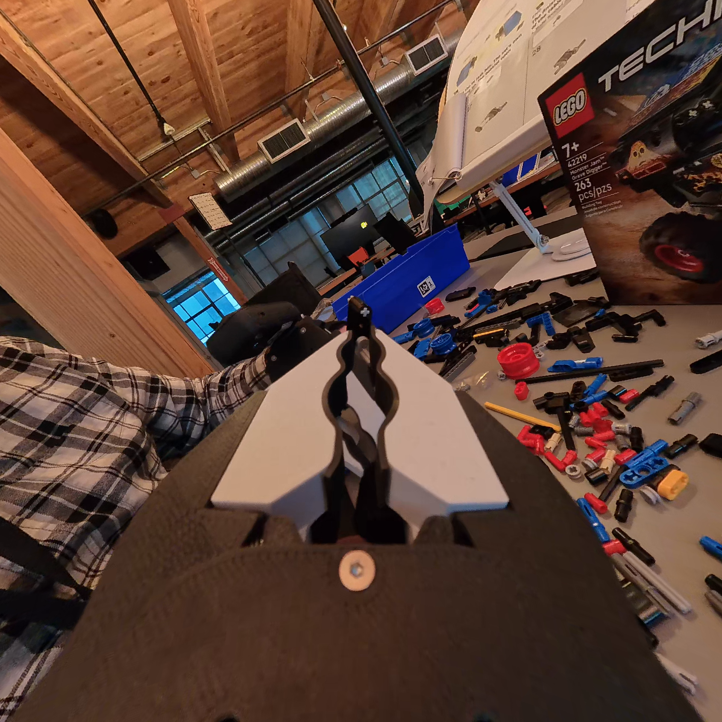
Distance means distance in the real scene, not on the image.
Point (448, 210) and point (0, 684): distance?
Just about 324.9 centimeters.

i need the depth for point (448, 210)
Maybe 282.1 centimeters.

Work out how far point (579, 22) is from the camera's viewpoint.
Maybe 31.9 centimeters.

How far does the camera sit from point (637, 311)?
Approximately 26.0 centimeters.

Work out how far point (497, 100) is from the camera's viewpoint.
I'd say 39.7 centimeters.

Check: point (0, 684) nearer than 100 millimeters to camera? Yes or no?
No.

